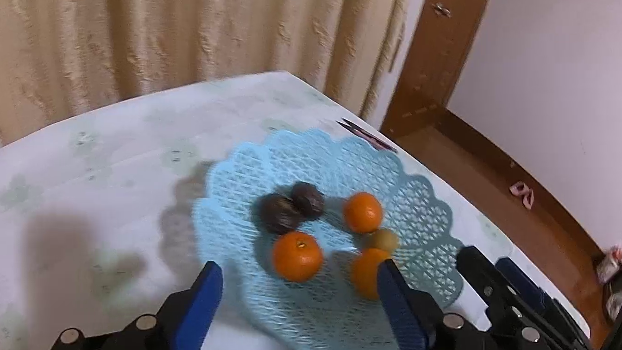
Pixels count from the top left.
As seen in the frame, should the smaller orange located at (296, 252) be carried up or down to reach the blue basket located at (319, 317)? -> down
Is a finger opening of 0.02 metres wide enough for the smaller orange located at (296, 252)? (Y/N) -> N
